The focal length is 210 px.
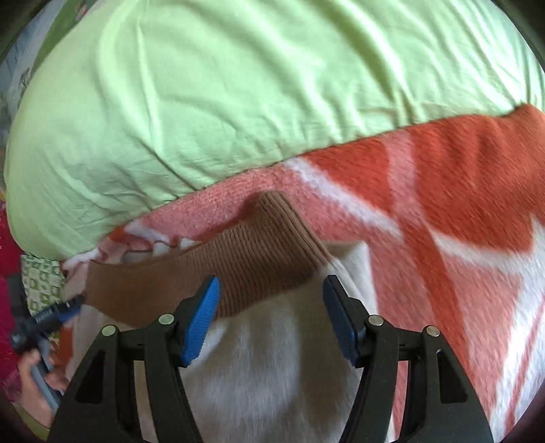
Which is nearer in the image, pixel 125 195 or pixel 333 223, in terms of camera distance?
pixel 333 223

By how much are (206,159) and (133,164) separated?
0.267ft

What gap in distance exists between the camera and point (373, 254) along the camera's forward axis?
15.5 cm

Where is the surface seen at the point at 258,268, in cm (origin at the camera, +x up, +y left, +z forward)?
(-3.6, 1.0, 16.7)

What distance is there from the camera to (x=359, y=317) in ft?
0.25

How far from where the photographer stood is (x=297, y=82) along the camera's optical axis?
0.14 metres

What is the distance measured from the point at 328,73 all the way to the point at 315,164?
0.09 meters

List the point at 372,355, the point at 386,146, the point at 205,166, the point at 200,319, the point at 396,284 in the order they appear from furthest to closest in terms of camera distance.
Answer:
the point at 205,166 → the point at 386,146 → the point at 396,284 → the point at 200,319 → the point at 372,355

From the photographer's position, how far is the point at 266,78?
0.466 ft

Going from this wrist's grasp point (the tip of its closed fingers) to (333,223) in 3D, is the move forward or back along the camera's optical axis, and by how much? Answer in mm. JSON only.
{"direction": "forward", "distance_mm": 54}

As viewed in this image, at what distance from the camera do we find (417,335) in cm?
6.5

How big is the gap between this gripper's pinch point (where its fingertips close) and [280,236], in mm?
46

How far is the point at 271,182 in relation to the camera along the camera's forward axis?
19.2cm

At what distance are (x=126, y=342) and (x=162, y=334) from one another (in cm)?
2.0

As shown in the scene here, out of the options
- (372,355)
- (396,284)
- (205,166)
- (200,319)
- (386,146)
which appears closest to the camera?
(372,355)

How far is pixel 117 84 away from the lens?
4.93 inches

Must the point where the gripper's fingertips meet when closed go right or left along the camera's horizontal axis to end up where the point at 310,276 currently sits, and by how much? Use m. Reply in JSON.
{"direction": "right", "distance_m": 0.027}

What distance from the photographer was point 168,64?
12.8cm

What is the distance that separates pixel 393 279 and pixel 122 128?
10.65 inches

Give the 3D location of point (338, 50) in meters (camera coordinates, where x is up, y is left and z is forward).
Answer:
(0.149, -0.058, 0.125)

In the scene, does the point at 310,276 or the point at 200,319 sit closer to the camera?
the point at 200,319

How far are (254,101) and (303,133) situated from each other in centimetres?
5.2

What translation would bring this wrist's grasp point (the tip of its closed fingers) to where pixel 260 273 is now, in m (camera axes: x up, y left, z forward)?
(-0.003, 0.010, 0.035)

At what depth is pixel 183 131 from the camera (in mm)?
160

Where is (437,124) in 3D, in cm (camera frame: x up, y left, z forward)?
(10.2, -17.1, 14.3)

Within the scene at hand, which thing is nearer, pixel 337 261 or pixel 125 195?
pixel 337 261

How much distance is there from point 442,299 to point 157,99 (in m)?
0.28
